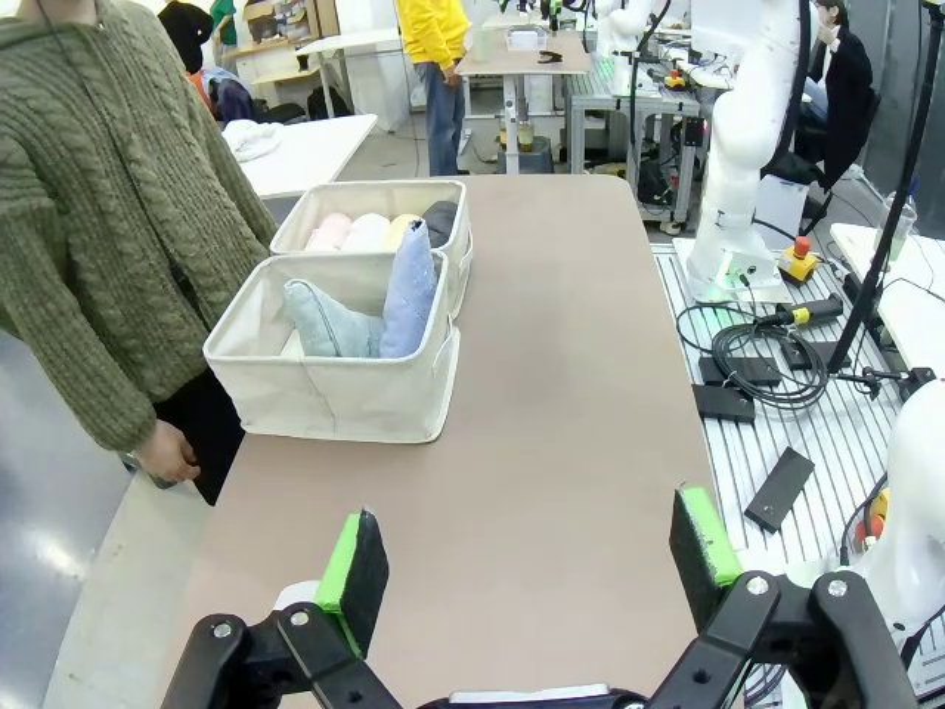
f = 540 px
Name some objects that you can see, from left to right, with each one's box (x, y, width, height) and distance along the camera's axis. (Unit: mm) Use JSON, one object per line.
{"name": "white fabric storage bin", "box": [204, 254, 255, 189], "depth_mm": 595}
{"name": "white cloth", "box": [223, 120, 59, 42], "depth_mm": 1492}
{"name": "white fabric storage bin", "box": [270, 180, 202, 136], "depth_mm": 900}
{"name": "white cloth", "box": [281, 329, 23, 31], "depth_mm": 784}
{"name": "pink rolled cloth", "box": [306, 213, 45, 38], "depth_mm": 887}
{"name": "black backpack", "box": [307, 87, 46, 33], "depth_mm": 3752}
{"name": "white cloth", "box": [341, 213, 50, 40], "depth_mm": 882}
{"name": "light blue folded cloth", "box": [379, 220, 58, 139], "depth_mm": 645}
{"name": "dark gray rolled cloth", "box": [422, 201, 36, 47], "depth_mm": 844}

